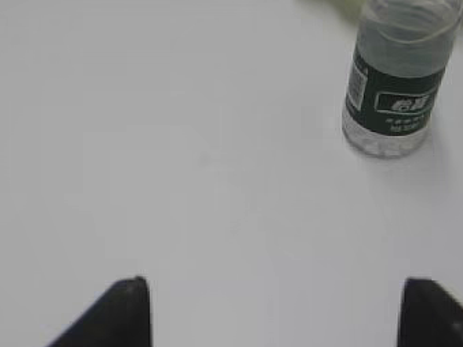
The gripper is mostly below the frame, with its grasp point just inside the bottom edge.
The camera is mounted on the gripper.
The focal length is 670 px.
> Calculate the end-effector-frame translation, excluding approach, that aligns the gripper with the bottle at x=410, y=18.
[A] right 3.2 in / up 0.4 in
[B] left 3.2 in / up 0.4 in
A
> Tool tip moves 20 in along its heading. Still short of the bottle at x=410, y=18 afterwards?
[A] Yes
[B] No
B
